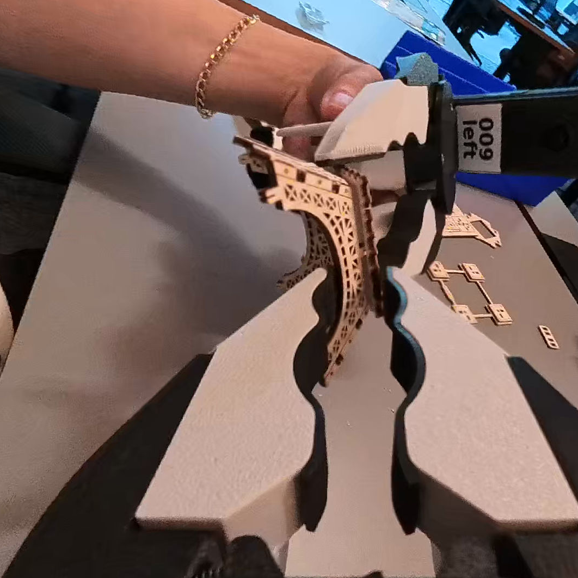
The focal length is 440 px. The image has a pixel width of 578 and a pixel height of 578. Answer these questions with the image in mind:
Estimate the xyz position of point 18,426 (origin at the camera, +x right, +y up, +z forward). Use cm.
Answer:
(-12.1, -6.5, 22.5)

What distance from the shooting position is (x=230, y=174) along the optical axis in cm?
41.8

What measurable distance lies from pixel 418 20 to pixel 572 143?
1.141m

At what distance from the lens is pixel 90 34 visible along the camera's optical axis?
28.1 centimetres

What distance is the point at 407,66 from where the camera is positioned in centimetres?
18.6

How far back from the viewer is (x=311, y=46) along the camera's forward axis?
0.281 meters

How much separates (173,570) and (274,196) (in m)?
0.081

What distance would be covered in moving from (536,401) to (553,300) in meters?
0.524

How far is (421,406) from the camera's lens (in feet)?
0.254

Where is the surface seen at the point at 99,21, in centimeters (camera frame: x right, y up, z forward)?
(-10.2, 15.0, 27.8)

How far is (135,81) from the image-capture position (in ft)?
0.968

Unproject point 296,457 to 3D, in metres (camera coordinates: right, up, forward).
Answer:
(0.002, -0.028, 0.071)

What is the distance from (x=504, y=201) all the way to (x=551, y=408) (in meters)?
0.674

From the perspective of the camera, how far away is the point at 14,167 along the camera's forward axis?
1.272ft

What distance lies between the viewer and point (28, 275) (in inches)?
14.15

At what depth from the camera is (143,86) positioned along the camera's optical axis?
29.6 cm
